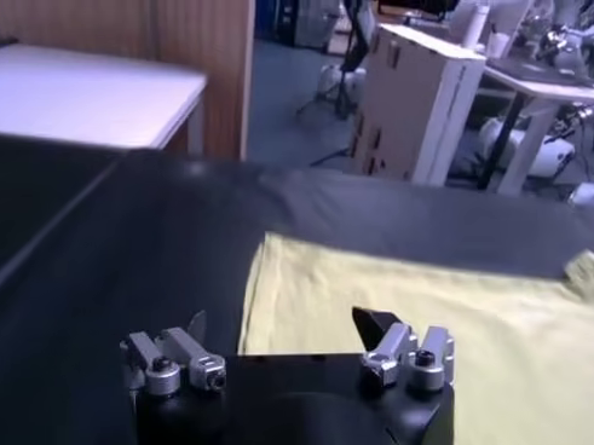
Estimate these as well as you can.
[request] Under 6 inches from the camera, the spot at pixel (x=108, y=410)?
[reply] nope
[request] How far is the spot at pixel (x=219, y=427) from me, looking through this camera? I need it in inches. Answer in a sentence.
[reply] Along the camera's viewing axis, the spot at pixel (x=219, y=427) is 5.2 inches out.
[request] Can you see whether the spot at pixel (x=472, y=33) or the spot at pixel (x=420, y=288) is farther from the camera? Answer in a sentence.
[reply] When the spot at pixel (x=472, y=33) and the spot at pixel (x=420, y=288) are compared by camera distance, the farther is the spot at pixel (x=472, y=33).
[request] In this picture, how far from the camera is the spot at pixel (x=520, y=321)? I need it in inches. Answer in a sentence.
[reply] The depth of the spot at pixel (x=520, y=321) is 15.3 inches.
